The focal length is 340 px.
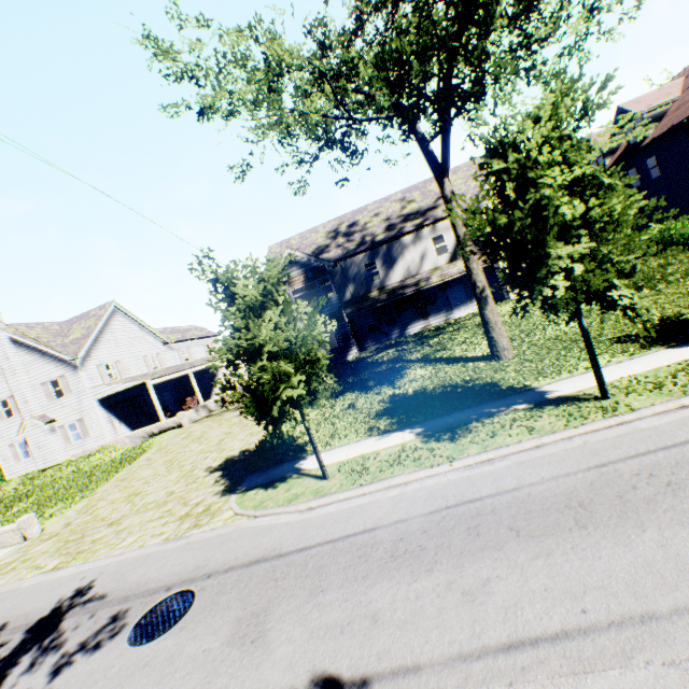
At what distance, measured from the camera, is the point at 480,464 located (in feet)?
24.2

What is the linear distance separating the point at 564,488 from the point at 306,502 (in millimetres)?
5444

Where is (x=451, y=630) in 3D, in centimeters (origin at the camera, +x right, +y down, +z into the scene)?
(125, 334, 402)

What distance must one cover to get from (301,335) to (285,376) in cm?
109

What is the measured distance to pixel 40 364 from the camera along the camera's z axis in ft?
85.1

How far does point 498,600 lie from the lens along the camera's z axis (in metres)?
4.18

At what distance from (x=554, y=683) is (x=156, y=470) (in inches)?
687

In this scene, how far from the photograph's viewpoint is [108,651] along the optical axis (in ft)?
18.9

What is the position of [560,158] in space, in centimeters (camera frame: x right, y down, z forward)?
(401, -345, 640)

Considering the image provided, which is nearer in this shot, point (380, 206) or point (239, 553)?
point (239, 553)

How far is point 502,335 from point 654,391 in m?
6.07

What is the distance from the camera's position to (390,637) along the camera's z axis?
4.21 meters

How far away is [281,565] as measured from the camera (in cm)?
640

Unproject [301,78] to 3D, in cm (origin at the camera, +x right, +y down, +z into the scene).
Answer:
(-229, -1433, 1853)

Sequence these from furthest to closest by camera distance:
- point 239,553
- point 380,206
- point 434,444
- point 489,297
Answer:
point 380,206 → point 489,297 → point 434,444 → point 239,553

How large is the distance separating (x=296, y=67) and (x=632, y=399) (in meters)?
16.7

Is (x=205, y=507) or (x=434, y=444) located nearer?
(x=434, y=444)

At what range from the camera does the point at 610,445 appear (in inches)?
252

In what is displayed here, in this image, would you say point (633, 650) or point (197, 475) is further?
point (197, 475)

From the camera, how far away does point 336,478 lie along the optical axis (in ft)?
29.6

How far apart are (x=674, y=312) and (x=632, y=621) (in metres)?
12.5

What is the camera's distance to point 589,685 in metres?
3.08

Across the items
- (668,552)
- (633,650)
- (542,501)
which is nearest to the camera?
(633,650)
